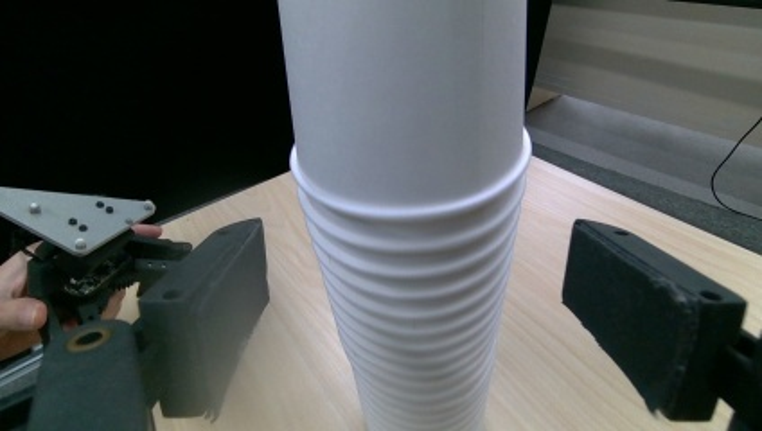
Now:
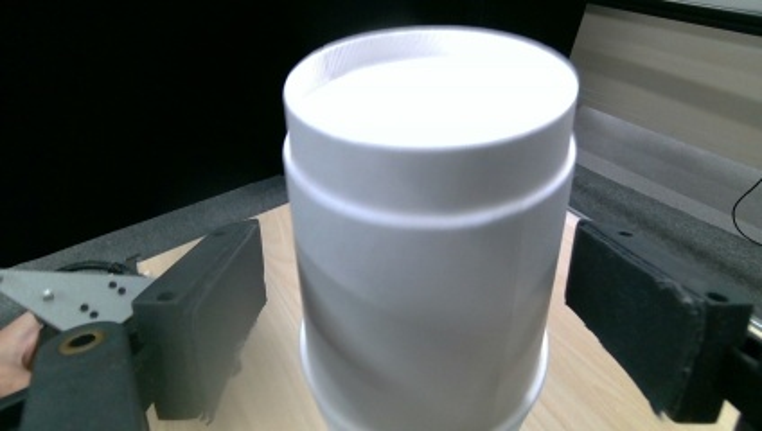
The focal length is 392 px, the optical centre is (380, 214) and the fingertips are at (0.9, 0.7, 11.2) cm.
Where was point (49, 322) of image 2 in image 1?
[38, 234]
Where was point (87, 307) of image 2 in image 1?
[75, 222]
